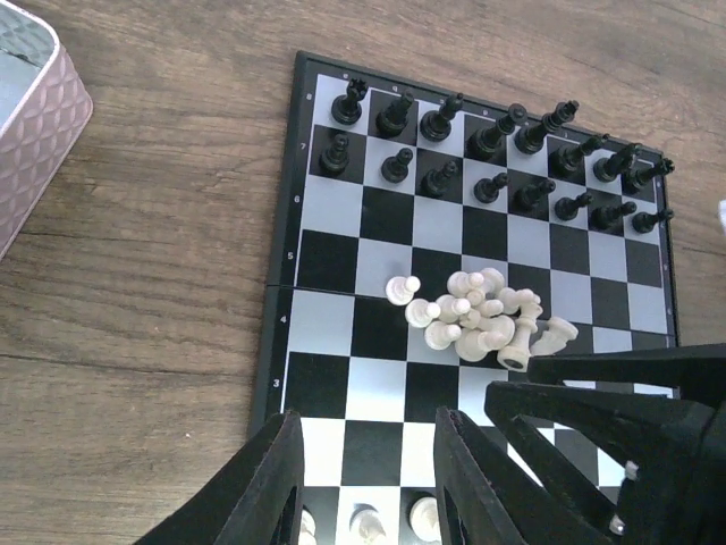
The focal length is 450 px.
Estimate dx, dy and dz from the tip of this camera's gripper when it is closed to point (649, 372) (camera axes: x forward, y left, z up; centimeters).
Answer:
(7.5, -10.8, -0.3)

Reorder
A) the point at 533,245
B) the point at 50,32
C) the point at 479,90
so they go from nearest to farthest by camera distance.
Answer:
1. the point at 50,32
2. the point at 533,245
3. the point at 479,90

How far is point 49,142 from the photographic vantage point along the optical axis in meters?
0.21

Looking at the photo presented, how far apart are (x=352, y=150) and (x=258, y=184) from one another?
0.188 feet

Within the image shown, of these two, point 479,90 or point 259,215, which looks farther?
point 479,90

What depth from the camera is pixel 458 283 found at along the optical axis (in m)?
0.25

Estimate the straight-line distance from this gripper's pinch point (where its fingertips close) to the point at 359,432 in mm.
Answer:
138

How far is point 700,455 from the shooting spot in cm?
11.3

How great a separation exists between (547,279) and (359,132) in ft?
0.48

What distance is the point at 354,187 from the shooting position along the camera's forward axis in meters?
0.25

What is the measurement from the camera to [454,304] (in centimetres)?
23.4

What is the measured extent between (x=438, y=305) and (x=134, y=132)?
190mm

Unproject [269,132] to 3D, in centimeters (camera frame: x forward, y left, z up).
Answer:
(26.1, 5.8, 8.5)

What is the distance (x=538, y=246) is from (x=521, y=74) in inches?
5.57

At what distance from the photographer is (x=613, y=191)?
12.26 inches

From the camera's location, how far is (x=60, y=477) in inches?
7.81

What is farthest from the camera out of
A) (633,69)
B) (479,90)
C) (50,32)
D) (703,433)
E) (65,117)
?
(633,69)

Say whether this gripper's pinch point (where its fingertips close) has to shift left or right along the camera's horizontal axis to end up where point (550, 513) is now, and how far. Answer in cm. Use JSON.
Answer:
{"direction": "right", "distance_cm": 2.3}

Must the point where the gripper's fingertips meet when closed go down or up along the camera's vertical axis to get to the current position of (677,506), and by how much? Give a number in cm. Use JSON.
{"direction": "down", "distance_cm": 2.7}

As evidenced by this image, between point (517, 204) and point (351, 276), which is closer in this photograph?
point (351, 276)

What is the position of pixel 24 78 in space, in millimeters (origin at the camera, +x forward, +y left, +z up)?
(225, 175, 101)

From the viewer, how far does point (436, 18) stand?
317mm

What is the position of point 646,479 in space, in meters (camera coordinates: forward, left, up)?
(0.126, -0.080, -0.058)

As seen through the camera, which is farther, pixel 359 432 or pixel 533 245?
pixel 533 245

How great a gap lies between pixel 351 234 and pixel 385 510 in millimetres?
143

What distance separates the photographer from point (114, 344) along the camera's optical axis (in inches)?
8.48

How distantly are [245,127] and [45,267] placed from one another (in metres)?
0.13
